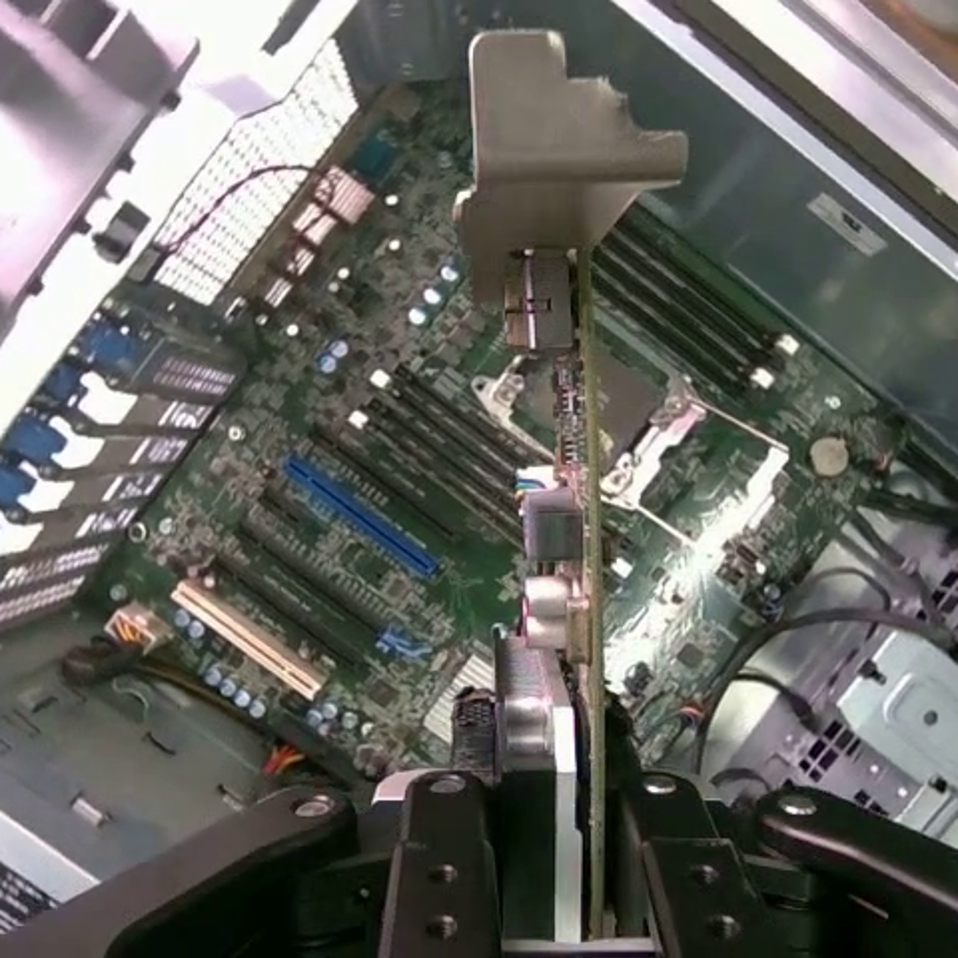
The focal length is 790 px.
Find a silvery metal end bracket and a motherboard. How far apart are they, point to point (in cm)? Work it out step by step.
Silvery metal end bracket: at (565, 160), depth ≈ 9.7 cm
Motherboard: at (326, 557), depth ≈ 39.4 cm
Offset in the image plane ≈ 12.3 cm
Depth offset = 39.4 − 9.7 = 29.7 cm
Distance = √(offset in the image plane² + depth offset²) = √(12.3² + 29.7²) = 32.1 cm
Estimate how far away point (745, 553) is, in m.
0.386
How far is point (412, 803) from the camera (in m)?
0.100
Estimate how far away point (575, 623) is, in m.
0.131
